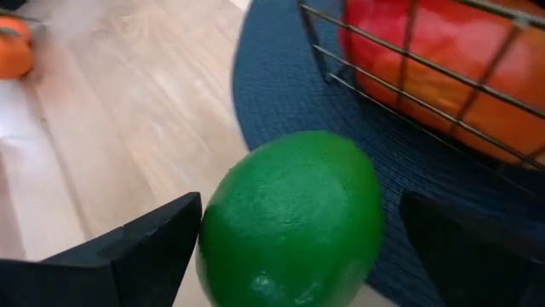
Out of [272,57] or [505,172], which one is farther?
[272,57]

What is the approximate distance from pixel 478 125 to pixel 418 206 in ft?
0.152

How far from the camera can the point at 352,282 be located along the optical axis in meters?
0.086

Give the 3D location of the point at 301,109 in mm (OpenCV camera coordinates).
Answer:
(17, -29, 175)

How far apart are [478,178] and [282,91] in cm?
12.0

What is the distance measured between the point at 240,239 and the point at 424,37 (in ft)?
0.342

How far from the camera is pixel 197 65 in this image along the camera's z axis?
219 millimetres

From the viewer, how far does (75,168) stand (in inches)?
8.09

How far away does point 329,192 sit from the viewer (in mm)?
87

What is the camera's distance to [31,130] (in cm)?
23.5

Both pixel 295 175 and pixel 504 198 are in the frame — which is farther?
pixel 504 198

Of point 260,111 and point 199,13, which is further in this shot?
point 199,13

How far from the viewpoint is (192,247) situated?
0.317 feet

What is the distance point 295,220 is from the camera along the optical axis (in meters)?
0.083

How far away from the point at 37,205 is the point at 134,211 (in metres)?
0.085

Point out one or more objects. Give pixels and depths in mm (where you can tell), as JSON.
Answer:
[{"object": "mat", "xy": [281, 94], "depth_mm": 184}, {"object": "lime", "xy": [293, 217], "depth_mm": 83}, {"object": "basket wires", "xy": [405, 54]}]

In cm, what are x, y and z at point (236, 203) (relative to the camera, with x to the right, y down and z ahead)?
(-1.2, 1.6, 9.2)

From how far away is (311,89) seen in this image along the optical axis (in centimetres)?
18.0
